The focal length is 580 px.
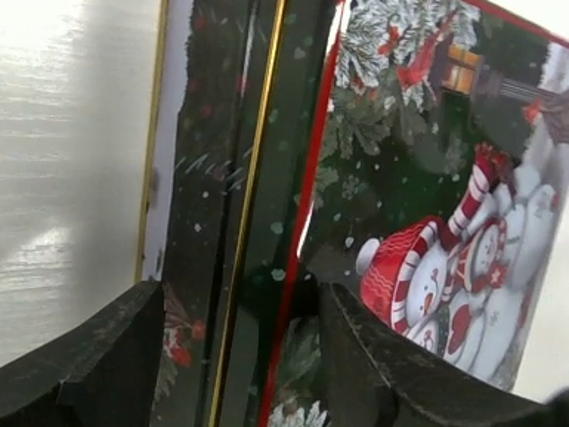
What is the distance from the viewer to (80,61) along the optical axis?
16.0 cm

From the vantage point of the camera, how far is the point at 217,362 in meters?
0.159

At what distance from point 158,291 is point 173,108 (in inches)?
2.17

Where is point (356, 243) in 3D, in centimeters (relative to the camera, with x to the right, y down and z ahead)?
(1.9, 0.8, 15.6)

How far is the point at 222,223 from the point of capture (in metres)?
0.154

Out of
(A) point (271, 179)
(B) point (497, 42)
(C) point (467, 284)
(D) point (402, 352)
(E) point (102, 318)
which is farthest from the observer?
(C) point (467, 284)

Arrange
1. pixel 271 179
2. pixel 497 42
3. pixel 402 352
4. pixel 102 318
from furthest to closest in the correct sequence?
1. pixel 497 42
2. pixel 271 179
3. pixel 102 318
4. pixel 402 352

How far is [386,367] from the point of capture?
100 millimetres

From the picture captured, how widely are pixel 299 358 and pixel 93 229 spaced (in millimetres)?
74

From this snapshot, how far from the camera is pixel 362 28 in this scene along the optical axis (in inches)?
5.34

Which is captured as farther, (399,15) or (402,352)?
(399,15)

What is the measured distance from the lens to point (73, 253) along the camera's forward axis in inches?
6.77

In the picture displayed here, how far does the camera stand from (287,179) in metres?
0.138

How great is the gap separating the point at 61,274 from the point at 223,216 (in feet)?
0.186

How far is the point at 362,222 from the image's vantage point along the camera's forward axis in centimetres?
15.6

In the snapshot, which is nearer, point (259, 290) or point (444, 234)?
point (259, 290)

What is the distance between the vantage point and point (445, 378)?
0.276 ft

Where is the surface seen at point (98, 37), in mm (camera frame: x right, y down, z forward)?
(-52, -49, 161)

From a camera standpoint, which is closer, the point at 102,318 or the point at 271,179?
the point at 102,318

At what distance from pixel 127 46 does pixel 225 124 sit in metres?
0.043

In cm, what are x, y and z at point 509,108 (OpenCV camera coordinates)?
(7.4, -3.5, 19.5)

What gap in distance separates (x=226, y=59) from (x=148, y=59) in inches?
1.41

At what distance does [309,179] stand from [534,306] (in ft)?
0.552
